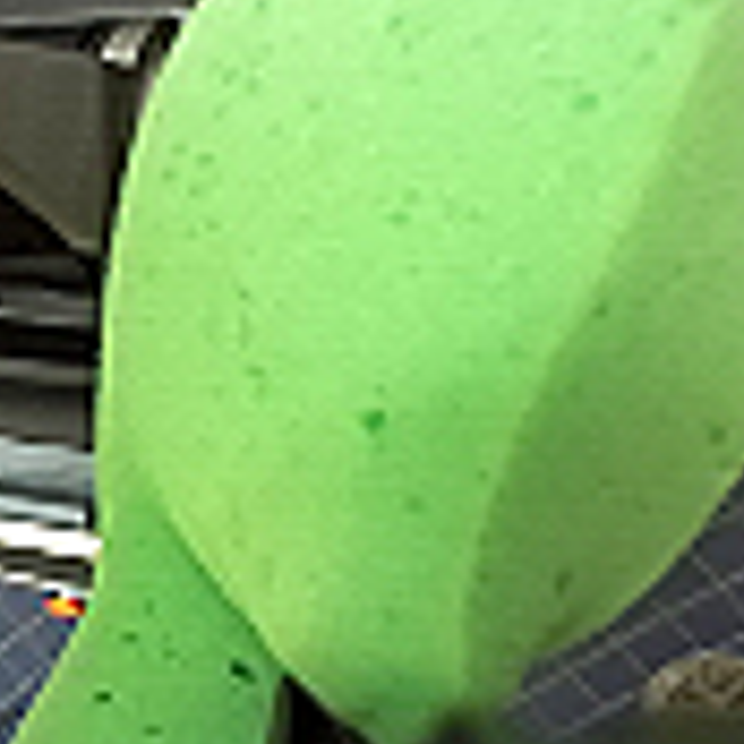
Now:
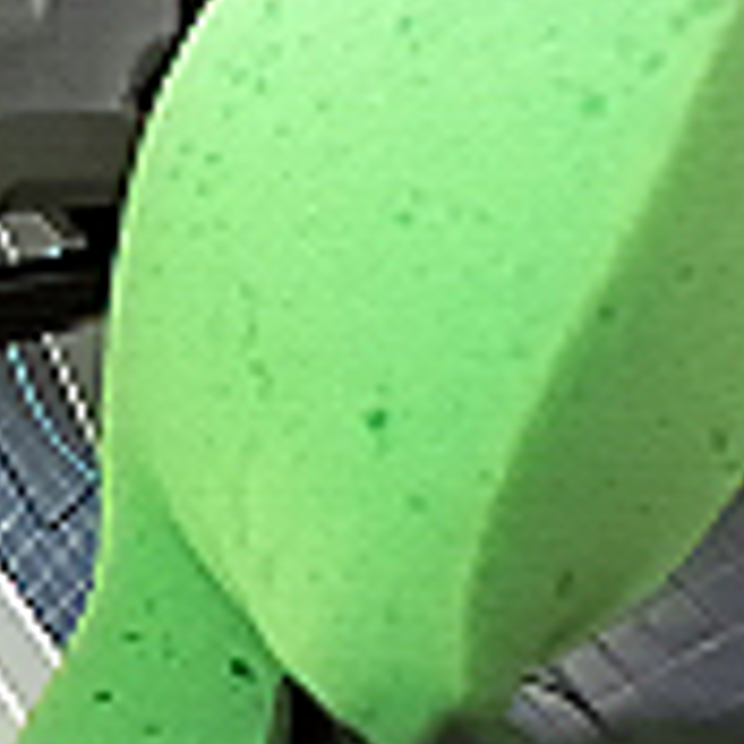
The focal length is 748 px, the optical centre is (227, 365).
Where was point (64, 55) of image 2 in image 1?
out of view
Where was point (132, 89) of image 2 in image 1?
out of view
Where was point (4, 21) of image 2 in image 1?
out of view
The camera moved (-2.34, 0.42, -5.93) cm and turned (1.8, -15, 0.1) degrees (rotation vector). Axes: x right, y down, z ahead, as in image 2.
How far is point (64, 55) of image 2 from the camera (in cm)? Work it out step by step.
In image 1: out of view, so can't triangulate
Estimated depth ≈ 57.2 cm
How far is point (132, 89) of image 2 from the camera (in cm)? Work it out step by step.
In image 1: out of view, so can't triangulate
Estimated depth ≈ 53.1 cm
